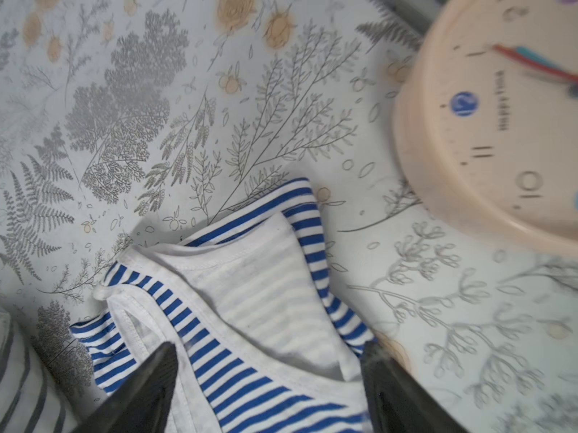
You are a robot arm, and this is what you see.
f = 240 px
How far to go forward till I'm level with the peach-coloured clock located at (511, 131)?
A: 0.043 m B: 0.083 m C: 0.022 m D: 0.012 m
A
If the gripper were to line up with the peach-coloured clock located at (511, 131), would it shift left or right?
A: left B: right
B
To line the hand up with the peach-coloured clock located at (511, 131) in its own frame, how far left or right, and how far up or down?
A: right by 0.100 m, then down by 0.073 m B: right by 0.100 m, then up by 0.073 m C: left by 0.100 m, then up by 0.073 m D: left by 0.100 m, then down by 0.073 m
B
